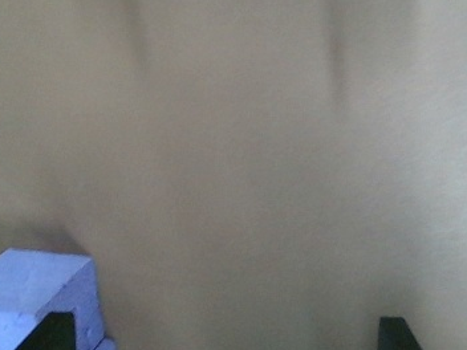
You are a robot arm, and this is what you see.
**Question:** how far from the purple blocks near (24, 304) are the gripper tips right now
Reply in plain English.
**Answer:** The gap between the jaw tips and the purple blocks near (24, 304) is about 0.168 m.

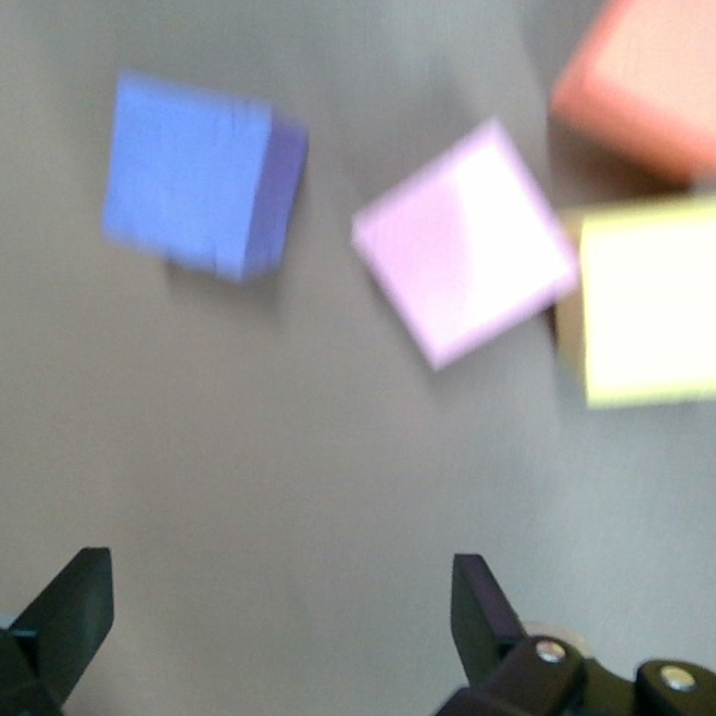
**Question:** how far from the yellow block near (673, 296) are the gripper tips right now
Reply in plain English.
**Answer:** The gap between the jaw tips and the yellow block near (673, 296) is about 0.163 m.

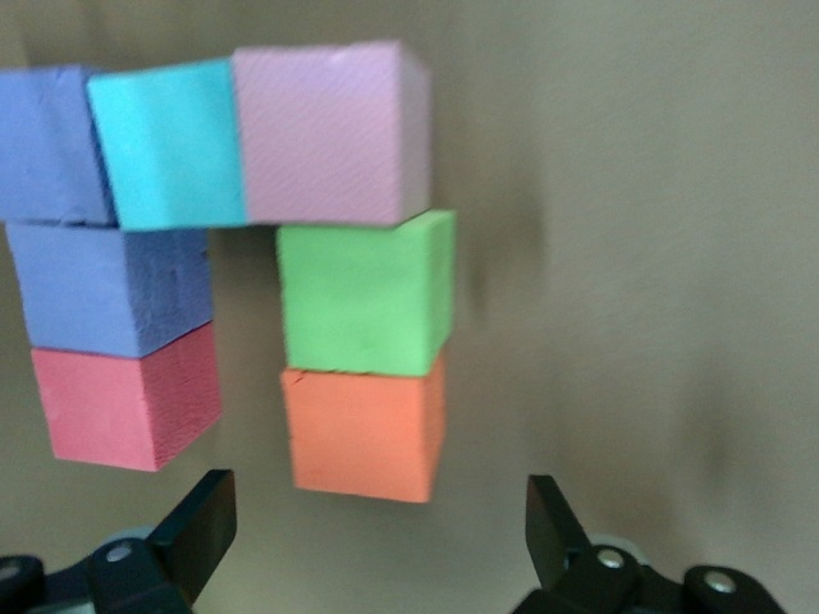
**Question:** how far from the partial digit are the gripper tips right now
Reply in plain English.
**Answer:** The gap between the jaw tips and the partial digit is about 0.148 m.

